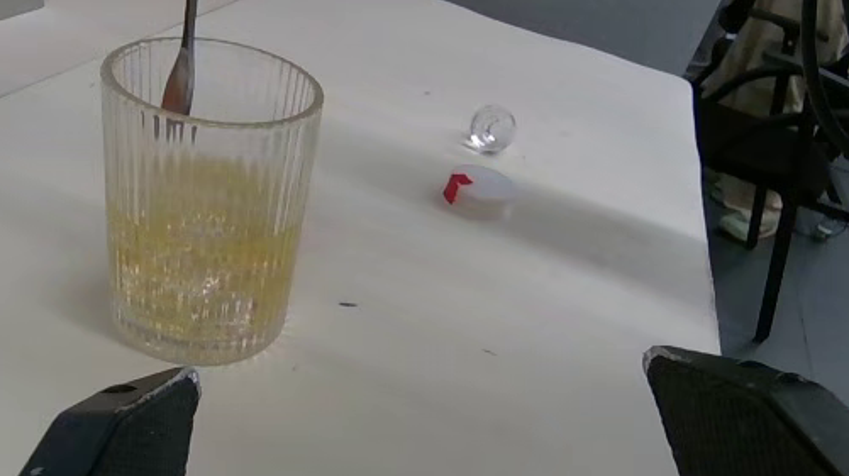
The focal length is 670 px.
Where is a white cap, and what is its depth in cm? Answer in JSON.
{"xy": [482, 192], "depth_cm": 37.9}
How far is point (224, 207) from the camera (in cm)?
21.1
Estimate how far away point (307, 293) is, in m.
0.291
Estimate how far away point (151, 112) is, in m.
0.195
